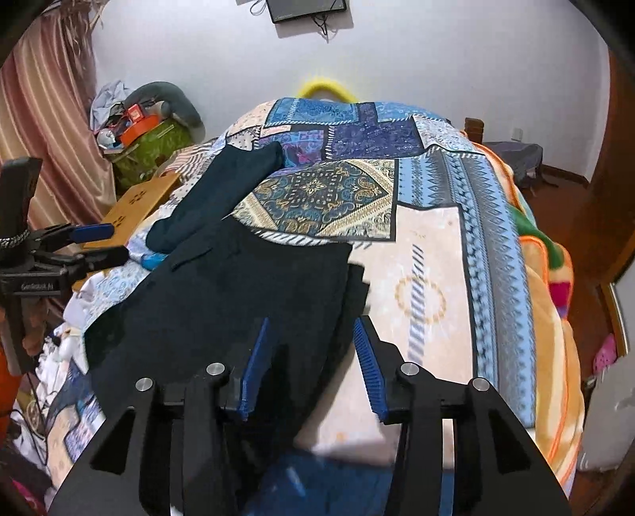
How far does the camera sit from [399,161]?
35.8cm

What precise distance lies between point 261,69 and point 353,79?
538mm

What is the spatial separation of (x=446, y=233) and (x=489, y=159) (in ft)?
0.67

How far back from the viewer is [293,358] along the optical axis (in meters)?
0.15

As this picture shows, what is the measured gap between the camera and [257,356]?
8.6 centimetres

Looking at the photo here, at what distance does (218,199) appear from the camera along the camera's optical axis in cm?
42.9

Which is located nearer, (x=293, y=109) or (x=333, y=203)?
(x=333, y=203)

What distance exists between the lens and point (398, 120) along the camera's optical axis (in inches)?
17.51

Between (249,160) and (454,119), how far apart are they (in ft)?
4.29

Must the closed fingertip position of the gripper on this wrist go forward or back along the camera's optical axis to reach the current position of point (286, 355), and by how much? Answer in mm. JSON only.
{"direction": "forward", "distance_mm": 20}

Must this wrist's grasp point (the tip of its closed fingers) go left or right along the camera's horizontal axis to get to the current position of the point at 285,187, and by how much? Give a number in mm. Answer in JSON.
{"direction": "left", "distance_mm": 40}

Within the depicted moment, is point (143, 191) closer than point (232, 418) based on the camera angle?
No

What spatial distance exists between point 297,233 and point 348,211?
0.07 metres

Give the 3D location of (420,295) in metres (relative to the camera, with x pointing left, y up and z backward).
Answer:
(-0.103, -0.030, -0.212)

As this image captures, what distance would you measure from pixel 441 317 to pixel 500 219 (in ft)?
0.61

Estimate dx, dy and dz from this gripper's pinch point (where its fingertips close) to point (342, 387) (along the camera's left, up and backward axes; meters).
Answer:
(-0.022, -0.052, -0.029)

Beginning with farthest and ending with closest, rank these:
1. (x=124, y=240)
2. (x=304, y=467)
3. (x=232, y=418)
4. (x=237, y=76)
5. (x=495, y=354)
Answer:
(x=237, y=76) > (x=124, y=240) > (x=495, y=354) > (x=304, y=467) > (x=232, y=418)

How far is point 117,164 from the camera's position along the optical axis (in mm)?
1190

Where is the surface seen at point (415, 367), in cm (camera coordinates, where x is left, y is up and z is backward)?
(-3.6, -3.6, -7.4)

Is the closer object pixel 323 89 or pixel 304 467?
pixel 304 467

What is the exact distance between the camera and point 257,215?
13.36 inches

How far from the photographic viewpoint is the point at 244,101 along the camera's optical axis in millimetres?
1263

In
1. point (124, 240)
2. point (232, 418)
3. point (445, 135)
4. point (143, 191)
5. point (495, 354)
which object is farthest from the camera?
point (143, 191)

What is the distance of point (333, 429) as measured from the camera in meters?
0.14

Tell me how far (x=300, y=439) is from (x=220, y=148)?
719mm

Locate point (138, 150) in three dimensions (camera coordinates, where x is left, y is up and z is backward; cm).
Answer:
(106.2, 69.7, -112.2)

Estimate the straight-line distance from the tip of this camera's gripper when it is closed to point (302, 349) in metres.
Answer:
0.03
